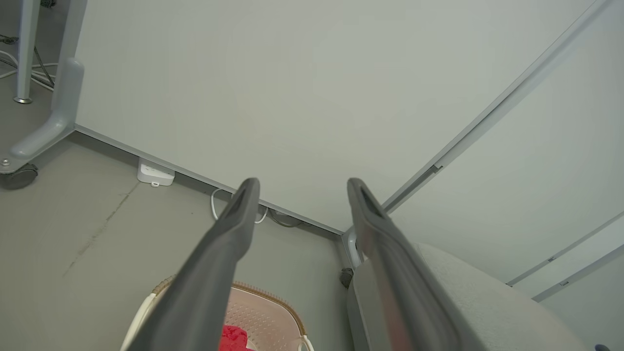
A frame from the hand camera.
(1) How far from the camera would you say the point at (166, 133) is?
Solution: 62.4 cm.
(2) How much further away from here is the point at (282, 181) than the point at (68, 297)?
Solution: 35.9 cm.
(3) Where along the depth axis is the point at (530, 314), counting from the camera?
Solution: 63.1 cm.
(4) Is the distance from the camera to the point at (461, 197) greater than the distance to the point at (256, 310)?
Solution: Yes.
(5) Report the depth value at the point at (137, 160).
Solution: 71.4 cm.
(6) How far are the point at (166, 133) and the point at (530, 314) from each other?
Solution: 111.5 cm.
(7) how far is the point at (68, 297) from the point at (282, 181) in real life
Solution: 53.4 cm.
